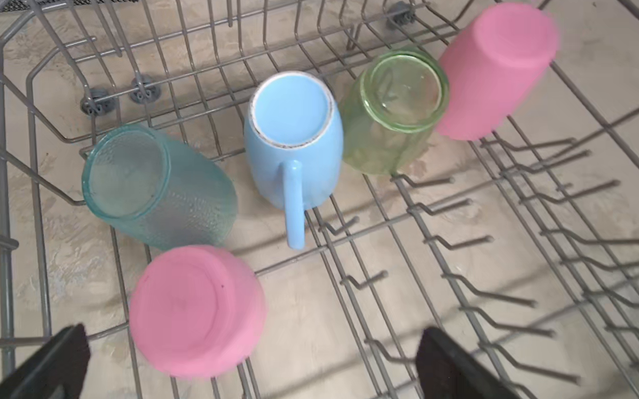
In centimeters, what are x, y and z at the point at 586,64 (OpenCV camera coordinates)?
(33.7, -16.9, 50.5)

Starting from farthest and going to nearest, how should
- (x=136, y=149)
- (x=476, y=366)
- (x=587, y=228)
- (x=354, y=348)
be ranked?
(x=587, y=228) > (x=354, y=348) > (x=136, y=149) > (x=476, y=366)

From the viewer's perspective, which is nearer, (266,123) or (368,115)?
(266,123)

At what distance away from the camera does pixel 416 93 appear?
0.264 meters

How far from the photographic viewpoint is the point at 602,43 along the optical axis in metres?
0.524

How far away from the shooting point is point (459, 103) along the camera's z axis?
322 mm

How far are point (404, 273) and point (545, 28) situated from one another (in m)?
0.220

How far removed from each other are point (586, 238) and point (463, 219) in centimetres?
12.2

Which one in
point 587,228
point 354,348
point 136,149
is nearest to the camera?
point 136,149

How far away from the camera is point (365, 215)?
0.369m

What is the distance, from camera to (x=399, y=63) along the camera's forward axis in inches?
10.46

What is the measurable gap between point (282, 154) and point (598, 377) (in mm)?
337

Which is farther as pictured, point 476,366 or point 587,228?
point 587,228

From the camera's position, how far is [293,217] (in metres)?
0.249

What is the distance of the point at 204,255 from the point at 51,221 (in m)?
0.229

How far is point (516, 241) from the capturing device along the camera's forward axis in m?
0.397

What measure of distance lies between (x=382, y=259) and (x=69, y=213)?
312 mm

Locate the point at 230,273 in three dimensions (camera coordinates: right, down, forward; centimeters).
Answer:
(-5.2, 3.8, 19.4)

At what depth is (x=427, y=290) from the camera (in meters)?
0.361

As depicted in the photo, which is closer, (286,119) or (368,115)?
(286,119)

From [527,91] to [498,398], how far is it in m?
0.283

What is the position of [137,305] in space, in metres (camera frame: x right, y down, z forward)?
(-0.098, 0.053, 0.176)

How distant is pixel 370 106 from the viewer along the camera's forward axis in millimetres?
258
